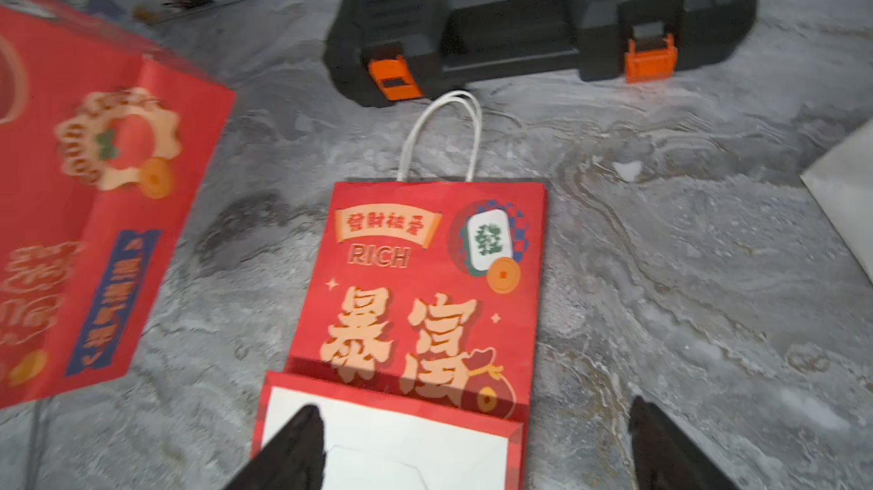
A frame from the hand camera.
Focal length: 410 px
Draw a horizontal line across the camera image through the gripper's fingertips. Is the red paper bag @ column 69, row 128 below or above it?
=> Above
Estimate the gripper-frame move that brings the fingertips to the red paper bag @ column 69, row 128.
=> 21.5 cm to the left / 2.4 cm up / 13.9 cm forward
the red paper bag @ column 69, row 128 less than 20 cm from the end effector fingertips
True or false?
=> False
